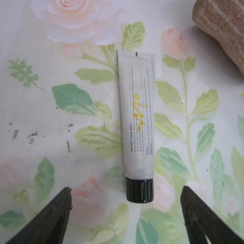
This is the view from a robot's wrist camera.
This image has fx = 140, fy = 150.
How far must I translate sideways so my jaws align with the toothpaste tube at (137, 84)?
right by 1.1 centimetres

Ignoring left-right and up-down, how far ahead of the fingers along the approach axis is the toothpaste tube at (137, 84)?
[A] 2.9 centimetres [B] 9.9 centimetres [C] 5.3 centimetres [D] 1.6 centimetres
B

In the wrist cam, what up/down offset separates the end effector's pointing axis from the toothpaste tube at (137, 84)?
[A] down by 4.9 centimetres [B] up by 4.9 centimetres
B

